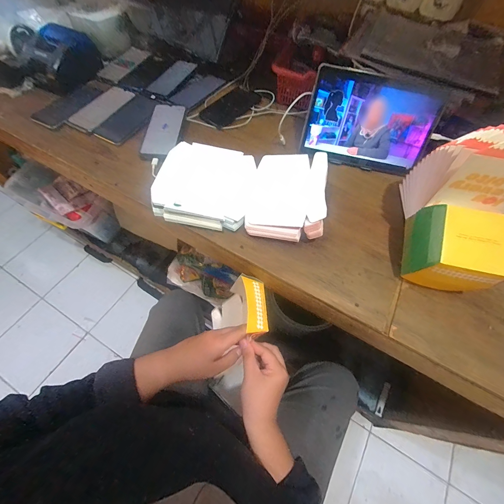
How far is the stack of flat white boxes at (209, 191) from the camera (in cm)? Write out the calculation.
Edge pixels: (154, 177), (247, 197)
Physical size across the line of sight ≈ 18.6 cm
Apparent size = sqrt((247 - 154)^2 + (197 - 177)^2) = 95 px
Focal length ≈ 250 px
Distance from the camera = focal length * physical size / apparent size = 250 * 18.6 / 95 = 48.9 cm
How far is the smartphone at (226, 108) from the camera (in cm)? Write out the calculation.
Edge pixels: (207, 123), (254, 91)
Physical size across the line of sight ≈ 14.5 cm
Apparent size = sqrt((254 - 207)^2 + (123 - 91)^2) = 57 px
Distance from the camera = focal length * physical size / apparent size = 250 * 14.5 / 57 = 63.6 cm
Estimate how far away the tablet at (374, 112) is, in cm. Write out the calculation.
Edge pixels: (310, 99), (436, 125)
Physical size across the line of sight ≈ 26.8 cm
Apparent size = sqrt((436 - 310)^2 + (125 - 99)^2) = 129 px
Distance from the camera = focal length * physical size / apparent size = 250 * 26.8 / 129 = 51.9 cm
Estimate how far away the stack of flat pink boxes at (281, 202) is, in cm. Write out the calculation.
Edge pixels: (286, 154), (286, 241)
Physical size across the line of sight ≈ 16.6 cm
Apparent size = 241 - 154 = 87 px
Distance from the camera = focal length * physical size / apparent size = 250 * 16.6 / 87 = 47.7 cm
